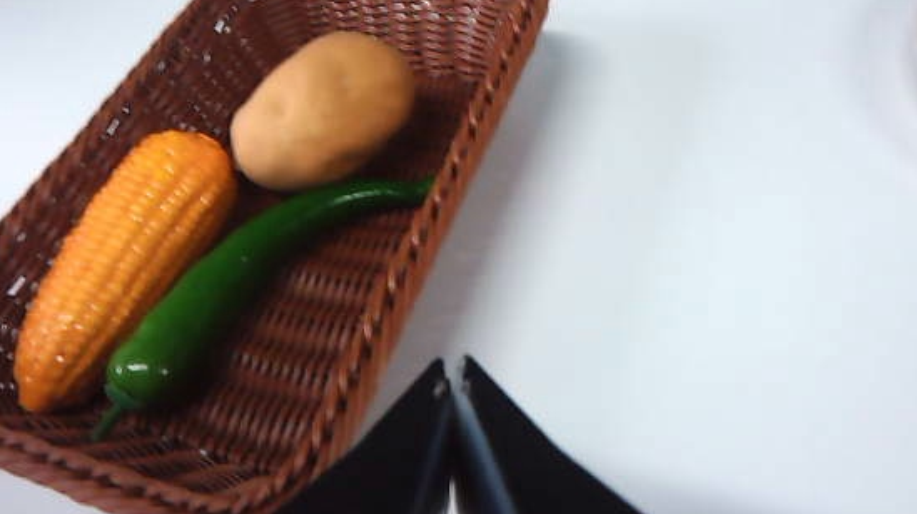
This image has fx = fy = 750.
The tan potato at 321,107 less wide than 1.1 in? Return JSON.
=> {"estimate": false}
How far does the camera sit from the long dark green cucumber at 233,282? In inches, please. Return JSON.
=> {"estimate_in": 12.4}
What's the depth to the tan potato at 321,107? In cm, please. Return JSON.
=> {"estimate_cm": 32.7}
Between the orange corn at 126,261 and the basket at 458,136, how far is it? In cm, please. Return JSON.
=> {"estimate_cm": 14.8}
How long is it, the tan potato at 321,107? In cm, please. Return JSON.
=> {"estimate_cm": 8.8}
